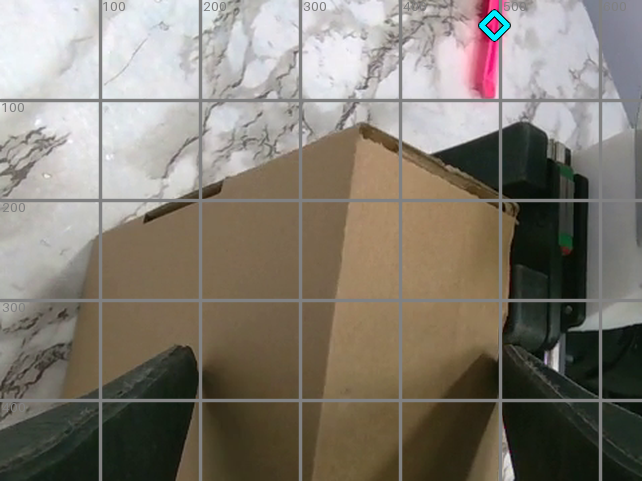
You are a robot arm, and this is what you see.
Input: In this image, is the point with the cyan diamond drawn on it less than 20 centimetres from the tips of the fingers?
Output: No.
